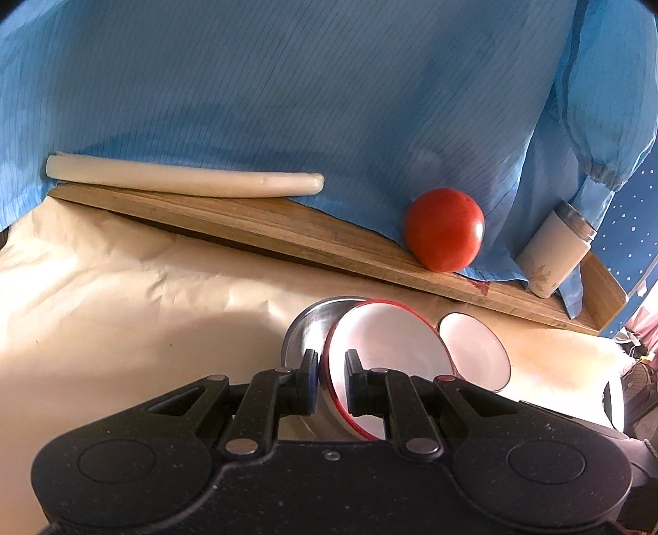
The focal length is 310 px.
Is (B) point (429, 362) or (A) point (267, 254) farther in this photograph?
(A) point (267, 254)

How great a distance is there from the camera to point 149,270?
0.228 m

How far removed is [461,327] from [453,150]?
0.539ft

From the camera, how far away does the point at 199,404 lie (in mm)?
76

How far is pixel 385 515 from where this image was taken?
42 millimetres

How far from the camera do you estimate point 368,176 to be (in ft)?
0.871

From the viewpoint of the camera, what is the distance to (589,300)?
1.202ft

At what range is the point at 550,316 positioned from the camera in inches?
11.80

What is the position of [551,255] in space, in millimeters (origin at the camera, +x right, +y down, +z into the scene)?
(249, -37, 286)

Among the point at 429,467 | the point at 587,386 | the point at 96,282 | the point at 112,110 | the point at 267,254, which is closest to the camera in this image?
the point at 429,467

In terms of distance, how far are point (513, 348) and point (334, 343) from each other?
10.54 inches

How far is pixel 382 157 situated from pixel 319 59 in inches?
4.03

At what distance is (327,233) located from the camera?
24.0 cm

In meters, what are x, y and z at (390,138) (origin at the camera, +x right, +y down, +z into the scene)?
(0.049, -0.127, 0.240)

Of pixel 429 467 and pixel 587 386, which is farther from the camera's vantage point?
pixel 587 386

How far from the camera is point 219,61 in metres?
0.166

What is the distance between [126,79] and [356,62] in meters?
0.173

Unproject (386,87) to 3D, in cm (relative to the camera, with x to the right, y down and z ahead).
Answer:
(4.4, -16.1, 20.9)

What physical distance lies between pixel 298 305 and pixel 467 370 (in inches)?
6.67

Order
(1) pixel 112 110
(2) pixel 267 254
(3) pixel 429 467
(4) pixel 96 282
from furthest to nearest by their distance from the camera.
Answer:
(2) pixel 267 254 → (4) pixel 96 282 → (1) pixel 112 110 → (3) pixel 429 467

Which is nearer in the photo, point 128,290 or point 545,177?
point 128,290

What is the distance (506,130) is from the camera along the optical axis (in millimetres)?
201

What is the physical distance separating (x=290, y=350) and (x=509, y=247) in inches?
11.62
